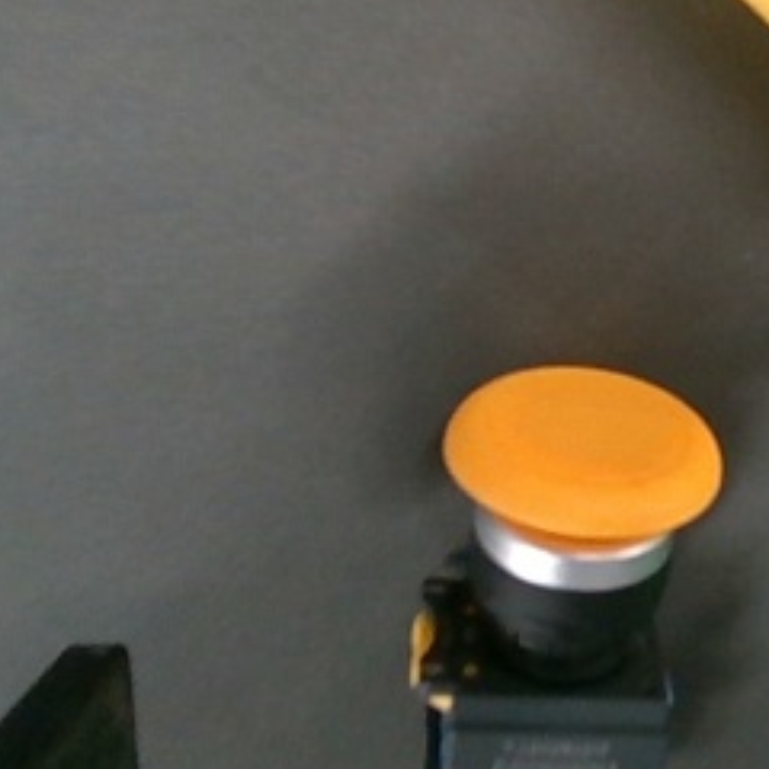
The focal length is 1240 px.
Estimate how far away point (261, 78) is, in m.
0.171
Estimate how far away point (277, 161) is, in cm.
17.5
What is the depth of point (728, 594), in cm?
20.7
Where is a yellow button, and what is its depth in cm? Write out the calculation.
Position in the image: (584, 456)
Endpoints: (446, 454), (719, 454)
Apparent size = 719 - 446 = 273 px
Physical size ≈ 3.8 cm
Depth = focal length · physical size / apparent size = 1240 · 3.8 / 273 = 17.3 cm
